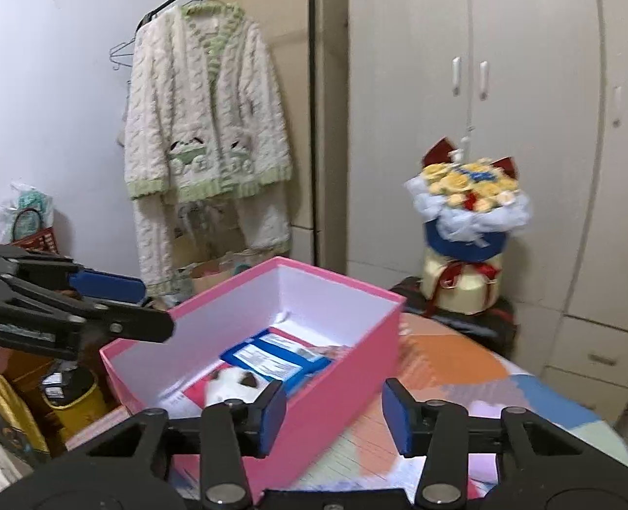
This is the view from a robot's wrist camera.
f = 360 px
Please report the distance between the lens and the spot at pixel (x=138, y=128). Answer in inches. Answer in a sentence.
The distance from the camera to the spot at pixel (x=138, y=128) is 35.9 inches.
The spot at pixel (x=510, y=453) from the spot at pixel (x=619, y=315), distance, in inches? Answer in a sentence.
The estimated distance from the spot at pixel (x=619, y=315) to the spot at pixel (x=510, y=453) is 41.8 inches.
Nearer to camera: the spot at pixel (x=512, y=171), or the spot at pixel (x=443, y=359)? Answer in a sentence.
Of the spot at pixel (x=512, y=171) and the spot at pixel (x=443, y=359), nearest the camera position is the spot at pixel (x=443, y=359).
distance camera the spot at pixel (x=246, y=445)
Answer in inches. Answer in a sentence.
Seen from the camera, the spot at pixel (x=246, y=445) lies at a depth of 3.5 inches.
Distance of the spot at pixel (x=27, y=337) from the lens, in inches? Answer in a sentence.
In camera coordinates, the spot at pixel (x=27, y=337) has a depth of 4.6 inches.
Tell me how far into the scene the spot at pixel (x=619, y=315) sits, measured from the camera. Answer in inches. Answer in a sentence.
The z-distance from the camera to the spot at pixel (x=619, y=315) is 29.3 inches.
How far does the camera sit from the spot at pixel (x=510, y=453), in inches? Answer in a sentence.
From the viewpoint of this photo, the spot at pixel (x=510, y=453) is 2.5 inches away.
